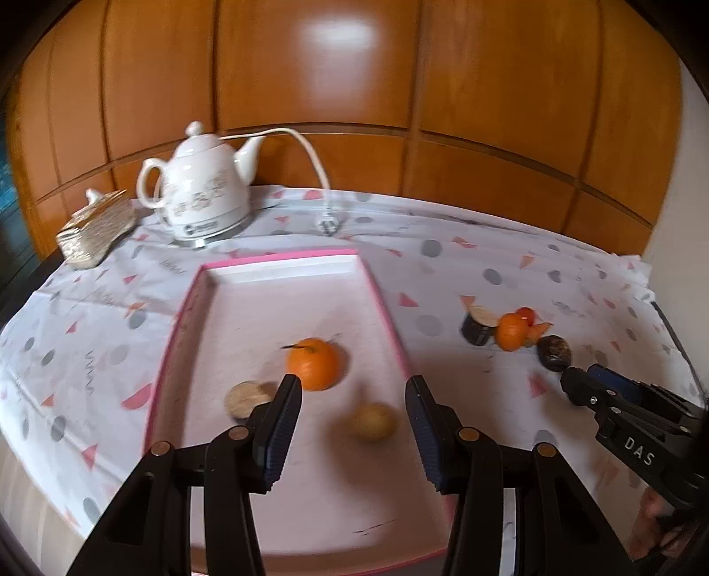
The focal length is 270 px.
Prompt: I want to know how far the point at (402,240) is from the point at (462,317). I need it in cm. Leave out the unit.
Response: 14.3

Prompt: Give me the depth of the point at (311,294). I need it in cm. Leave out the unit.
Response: 28.5

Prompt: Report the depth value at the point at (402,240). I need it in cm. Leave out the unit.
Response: 36.6

